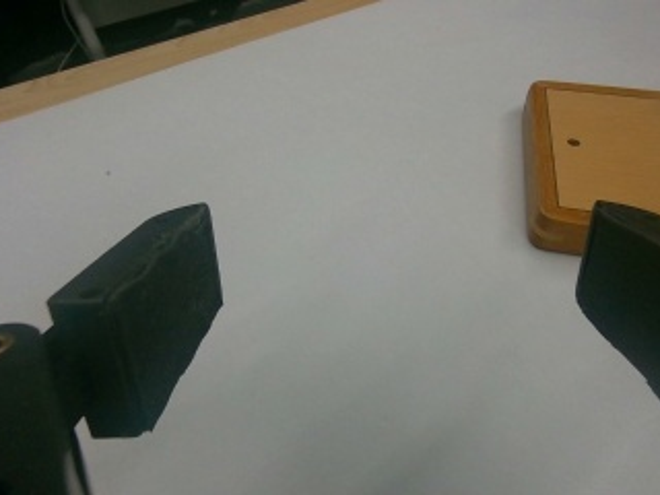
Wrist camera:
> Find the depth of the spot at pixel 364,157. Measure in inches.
10.1 in
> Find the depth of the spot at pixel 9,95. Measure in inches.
13.1 in
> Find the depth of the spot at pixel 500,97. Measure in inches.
11.5 in
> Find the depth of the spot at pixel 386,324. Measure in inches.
7.1 in
